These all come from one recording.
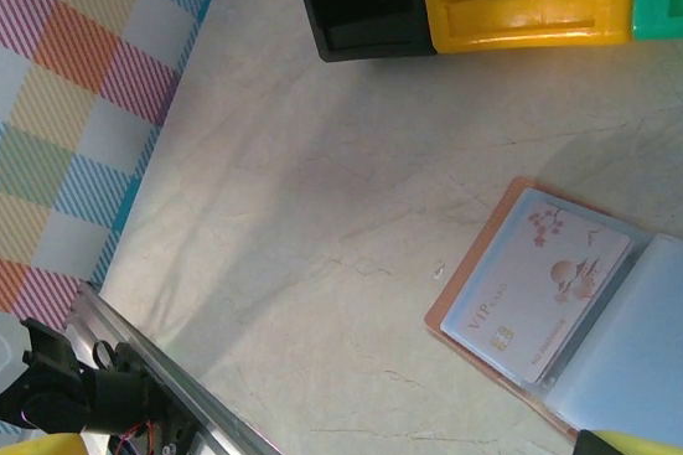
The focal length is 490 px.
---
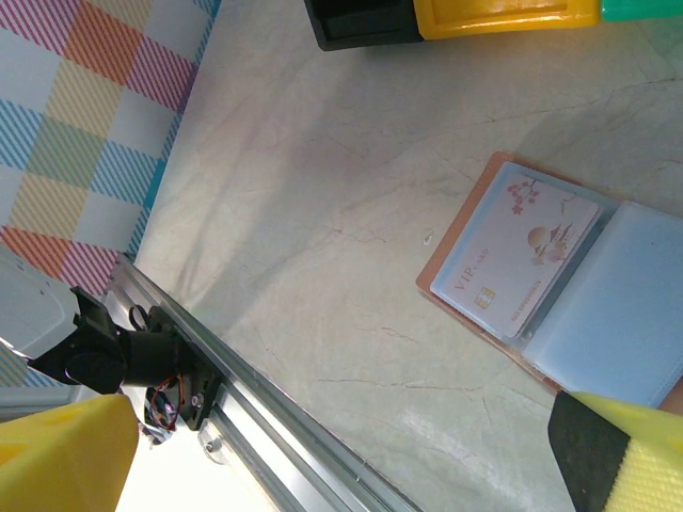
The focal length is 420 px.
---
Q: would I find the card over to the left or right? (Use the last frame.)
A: right
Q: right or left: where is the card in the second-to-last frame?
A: right
